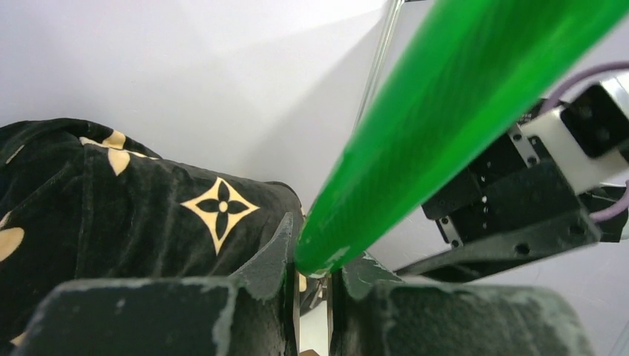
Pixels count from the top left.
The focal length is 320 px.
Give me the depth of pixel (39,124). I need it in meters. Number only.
0.490
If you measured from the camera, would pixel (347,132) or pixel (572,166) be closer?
pixel (572,166)
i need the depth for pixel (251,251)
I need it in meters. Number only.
0.611
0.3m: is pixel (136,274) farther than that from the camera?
Yes.
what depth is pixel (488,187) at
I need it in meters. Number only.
0.240
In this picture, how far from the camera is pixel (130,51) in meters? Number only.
0.598
